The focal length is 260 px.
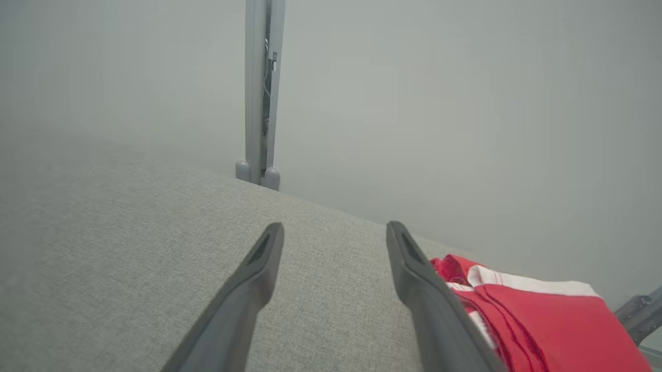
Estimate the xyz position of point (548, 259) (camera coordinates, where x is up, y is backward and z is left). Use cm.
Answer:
(-12.3, -57.6, -50.4)

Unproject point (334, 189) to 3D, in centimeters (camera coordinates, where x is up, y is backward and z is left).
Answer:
(4.2, -66.2, -0.9)

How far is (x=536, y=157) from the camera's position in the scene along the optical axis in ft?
1.595

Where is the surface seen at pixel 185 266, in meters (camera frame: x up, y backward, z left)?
(-0.052, -0.217, 0.124)

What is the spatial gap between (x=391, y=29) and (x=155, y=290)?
52.7 centimetres

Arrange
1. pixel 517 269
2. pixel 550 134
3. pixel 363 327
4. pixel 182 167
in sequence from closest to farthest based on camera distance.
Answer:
pixel 363 327, pixel 182 167, pixel 550 134, pixel 517 269

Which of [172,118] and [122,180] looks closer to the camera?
[122,180]

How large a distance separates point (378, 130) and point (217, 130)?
0.406 m

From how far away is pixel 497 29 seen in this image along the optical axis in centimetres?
41.3

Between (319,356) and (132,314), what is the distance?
0.435 ft

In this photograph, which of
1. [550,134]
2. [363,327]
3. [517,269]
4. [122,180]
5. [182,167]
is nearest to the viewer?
[363,327]

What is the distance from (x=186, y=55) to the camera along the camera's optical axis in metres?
0.577

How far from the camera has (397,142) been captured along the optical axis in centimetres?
55.3

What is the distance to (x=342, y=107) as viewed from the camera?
1.814 ft

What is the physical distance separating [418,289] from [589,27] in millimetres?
572

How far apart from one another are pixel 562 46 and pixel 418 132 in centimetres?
26.0

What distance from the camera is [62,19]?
609 millimetres

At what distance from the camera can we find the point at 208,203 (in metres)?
0.303

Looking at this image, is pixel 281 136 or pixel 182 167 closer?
pixel 182 167

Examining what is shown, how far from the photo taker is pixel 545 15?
38.4cm

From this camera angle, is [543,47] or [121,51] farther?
[121,51]

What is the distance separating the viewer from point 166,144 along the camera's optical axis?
72.3cm

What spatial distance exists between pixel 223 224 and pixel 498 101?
1.664ft
